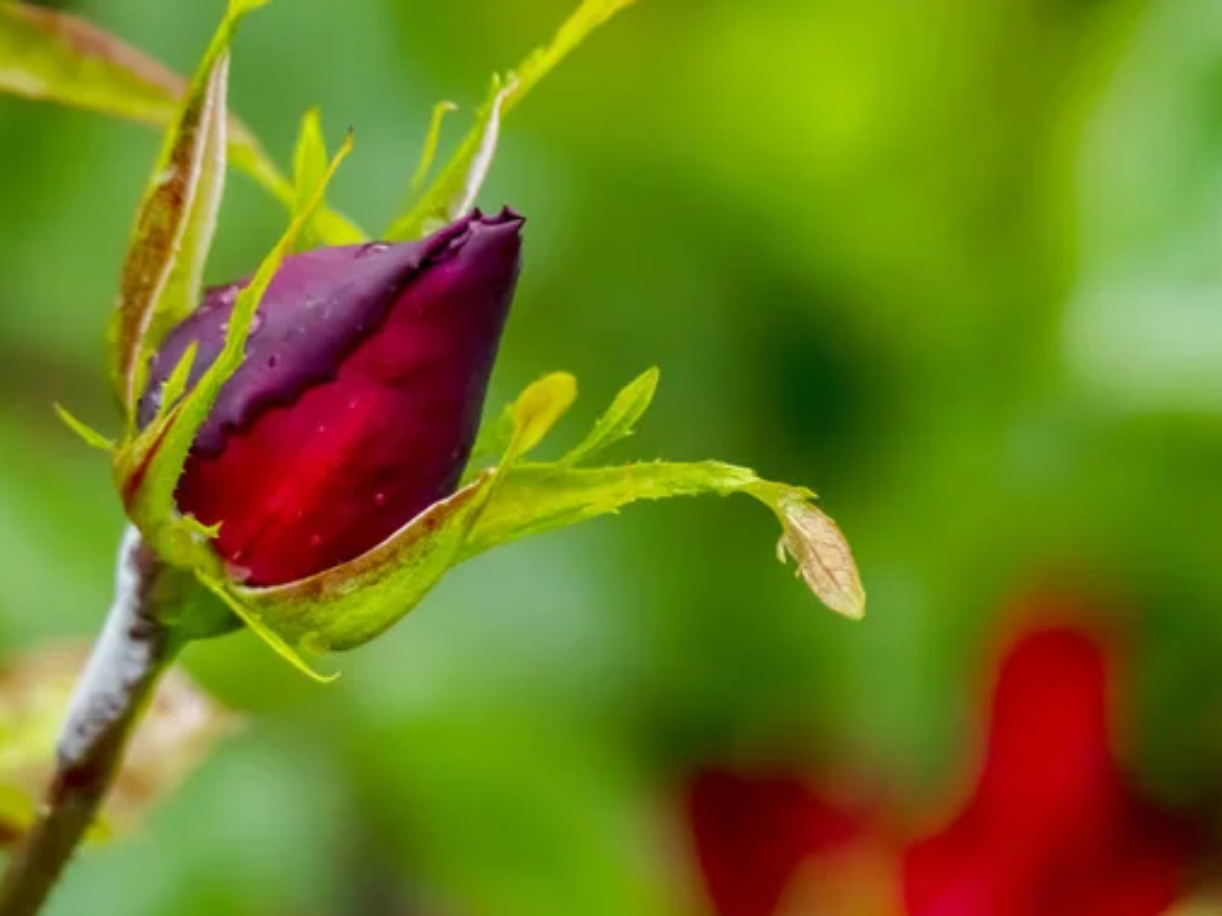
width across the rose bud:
1.9 cm.
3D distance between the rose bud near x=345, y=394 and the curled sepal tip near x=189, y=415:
1.0 cm.
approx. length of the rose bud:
2.8 cm.
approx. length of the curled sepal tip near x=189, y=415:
2.8 cm.
